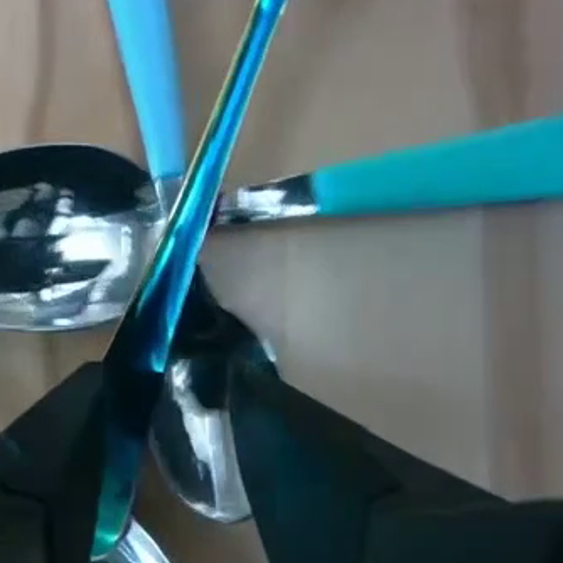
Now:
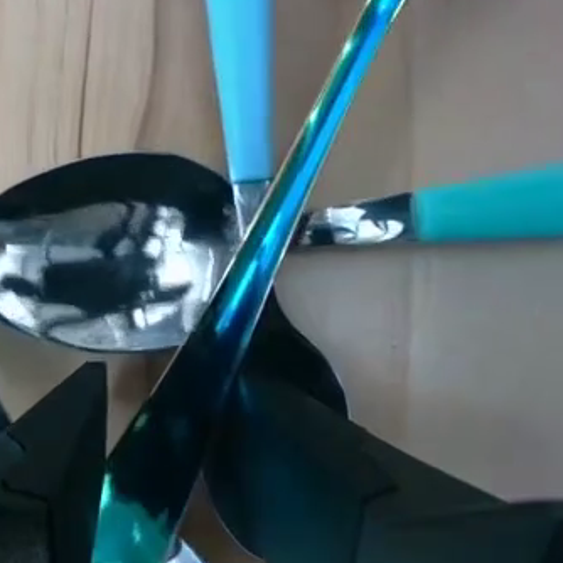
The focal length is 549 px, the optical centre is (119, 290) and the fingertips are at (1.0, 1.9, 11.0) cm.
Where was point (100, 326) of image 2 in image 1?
[14, 303]
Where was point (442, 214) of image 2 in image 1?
[338, 192]
